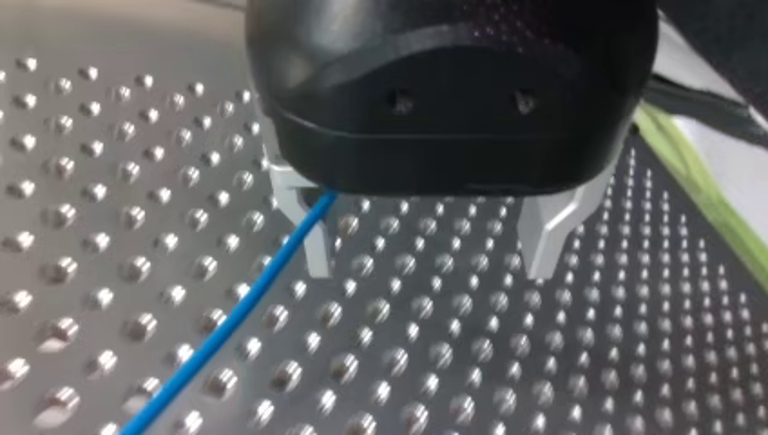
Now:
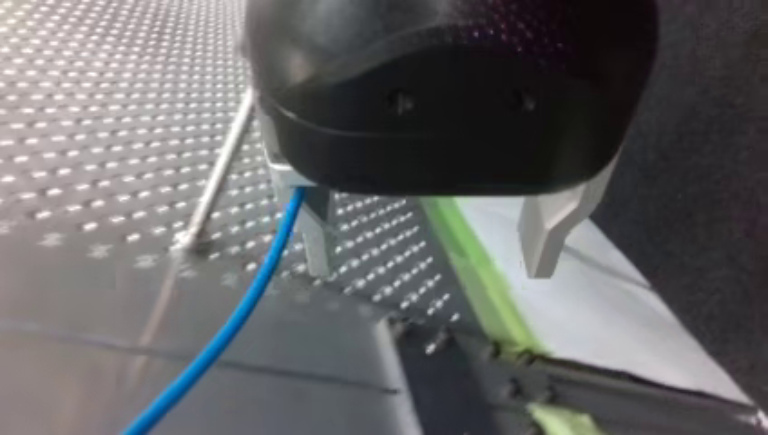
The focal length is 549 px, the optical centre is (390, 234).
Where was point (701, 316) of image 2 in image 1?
[708, 37]
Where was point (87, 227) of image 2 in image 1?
out of view
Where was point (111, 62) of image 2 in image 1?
out of view
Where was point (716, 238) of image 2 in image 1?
out of view
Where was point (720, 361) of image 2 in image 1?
[720, 72]
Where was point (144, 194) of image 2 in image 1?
out of view
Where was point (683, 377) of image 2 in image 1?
[695, 79]
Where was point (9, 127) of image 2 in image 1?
out of view
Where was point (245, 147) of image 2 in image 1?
out of view
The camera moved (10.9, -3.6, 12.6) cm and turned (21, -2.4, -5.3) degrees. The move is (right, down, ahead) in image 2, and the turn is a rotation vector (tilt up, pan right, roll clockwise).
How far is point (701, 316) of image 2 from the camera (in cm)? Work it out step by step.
Match in image 1: (708, 37)
Lens distortion: small
Corrected for the turn = (708, 37) rotated by (-21, 2.4, 5.3) degrees = (730, 274)
Parallax in y = 274 - 316 = -42 px
Pixels from centre = 274 - 234 = 40 px
Depth = (focal length * move down - pixels from centre * move ahead) / parallax = (549 * (-3.6) - 40 * 12.6) / (-42) = (-1976.4 - 504) / (-42) = -2480.4 / (-42) = 59.1 cm
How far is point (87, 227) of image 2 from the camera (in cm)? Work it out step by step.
Match in image 1: out of view, so can't triangulate
Depth ~ 26.6 cm
